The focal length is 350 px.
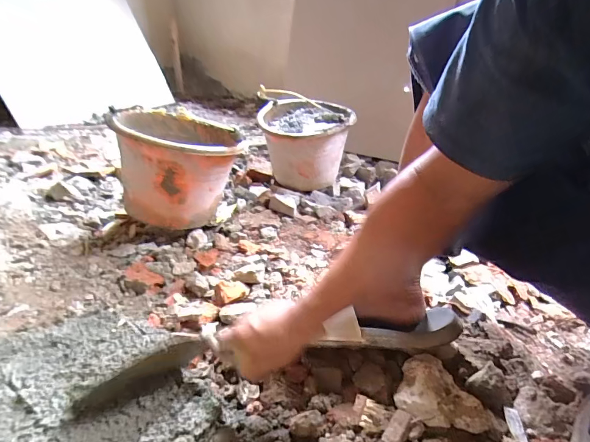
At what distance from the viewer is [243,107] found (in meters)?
1.762

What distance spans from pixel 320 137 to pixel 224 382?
1.938ft

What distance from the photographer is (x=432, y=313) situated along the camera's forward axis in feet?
1.659

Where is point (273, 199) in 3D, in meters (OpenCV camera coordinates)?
(-0.052, -0.054, 0.885)

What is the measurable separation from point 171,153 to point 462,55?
52.8 cm

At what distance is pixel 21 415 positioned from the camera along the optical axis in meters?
0.426

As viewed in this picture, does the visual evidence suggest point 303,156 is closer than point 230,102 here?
Yes

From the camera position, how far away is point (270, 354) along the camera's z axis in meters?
0.398

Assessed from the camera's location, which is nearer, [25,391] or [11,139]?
[25,391]

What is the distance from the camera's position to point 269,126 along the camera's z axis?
949mm

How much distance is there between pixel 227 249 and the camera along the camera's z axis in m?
0.754

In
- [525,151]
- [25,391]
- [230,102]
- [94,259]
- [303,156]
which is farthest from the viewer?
[230,102]

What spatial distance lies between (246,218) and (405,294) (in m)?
0.472

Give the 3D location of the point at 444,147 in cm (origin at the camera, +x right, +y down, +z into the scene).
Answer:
(11.7, -5.8, 26.4)

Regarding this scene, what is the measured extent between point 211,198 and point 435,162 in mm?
553

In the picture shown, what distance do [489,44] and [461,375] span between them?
1.453 feet

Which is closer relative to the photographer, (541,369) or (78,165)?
(541,369)

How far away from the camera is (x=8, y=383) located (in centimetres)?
45.4

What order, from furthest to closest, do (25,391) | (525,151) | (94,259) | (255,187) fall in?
(255,187), (94,259), (25,391), (525,151)

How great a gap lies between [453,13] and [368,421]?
1.604 feet

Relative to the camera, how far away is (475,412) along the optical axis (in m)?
0.413

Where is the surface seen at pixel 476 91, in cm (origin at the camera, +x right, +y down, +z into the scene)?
(12.7, -9.1, 23.6)

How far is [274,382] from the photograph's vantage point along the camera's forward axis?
18.91 inches
